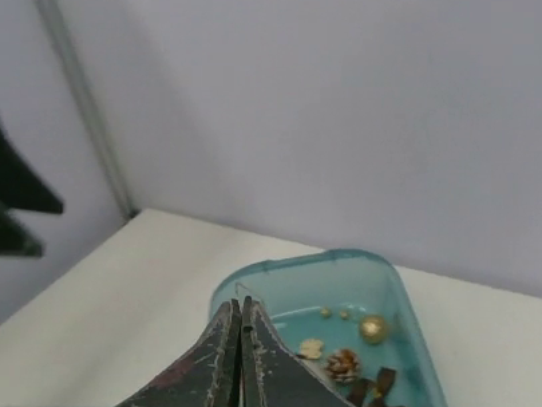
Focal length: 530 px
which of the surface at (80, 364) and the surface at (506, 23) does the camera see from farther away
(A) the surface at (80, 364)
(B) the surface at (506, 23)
(A)
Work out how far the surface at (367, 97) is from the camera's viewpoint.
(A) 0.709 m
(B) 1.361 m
(A)
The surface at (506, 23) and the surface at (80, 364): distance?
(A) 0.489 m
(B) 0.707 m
(B)
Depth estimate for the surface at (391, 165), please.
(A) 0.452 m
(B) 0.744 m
(B)
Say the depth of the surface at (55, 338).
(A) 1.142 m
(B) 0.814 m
(B)
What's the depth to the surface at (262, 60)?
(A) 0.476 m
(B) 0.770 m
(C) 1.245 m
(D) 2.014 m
(B)
